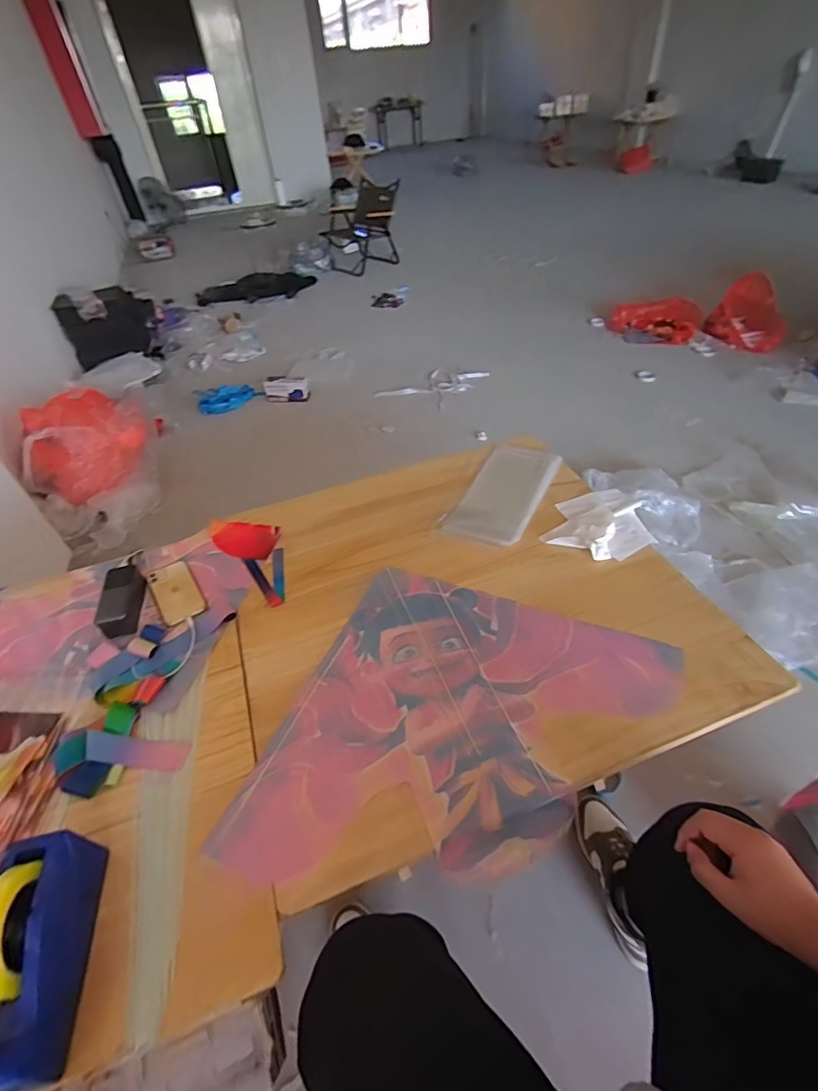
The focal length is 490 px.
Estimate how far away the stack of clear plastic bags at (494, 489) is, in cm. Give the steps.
Edges: (527, 447), (476, 541)
Real span across the line of sight ≈ 23.6 cm
Span in the image = sqrt((527 - 476)^2 + (541 - 447)^2) = 107 px
Depth = focal length * real span / span in the image = 490 * 23.6 / 107 = 108.1 cm
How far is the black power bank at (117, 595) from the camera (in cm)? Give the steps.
Edges: (129, 560), (111, 640)
Real span across the line of sight ≈ 15.0 cm
Span in the image = sqrt((129 - 111)^2 + (640 - 560)^2) = 82 px
Depth = focal length * real span / span in the image = 490 * 15.0 / 82 = 89.6 cm
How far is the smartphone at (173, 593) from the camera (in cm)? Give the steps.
Edges: (164, 567), (188, 620)
Real span across the line of sight ≈ 11.2 cm
Span in the image = sqrt((188 - 164)^2 + (620 - 567)^2) = 58 px
Depth = focal length * real span / span in the image = 490 * 11.2 / 58 = 94.6 cm
